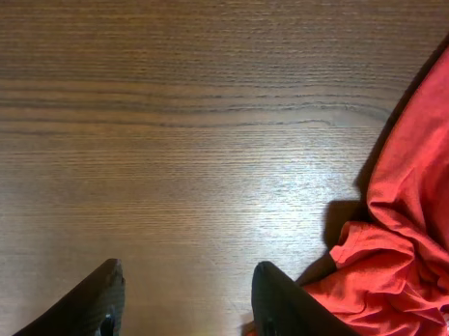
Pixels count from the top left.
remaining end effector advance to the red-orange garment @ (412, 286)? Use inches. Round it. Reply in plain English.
Projected onto the approach axis, the distance from the fingertips to the red-orange garment @ (412, 286) comes to 5 inches.
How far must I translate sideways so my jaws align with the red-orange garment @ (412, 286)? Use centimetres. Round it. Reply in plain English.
The left-right offset of the red-orange garment @ (412, 286) with respect to the end effector is 18 centimetres to the right.
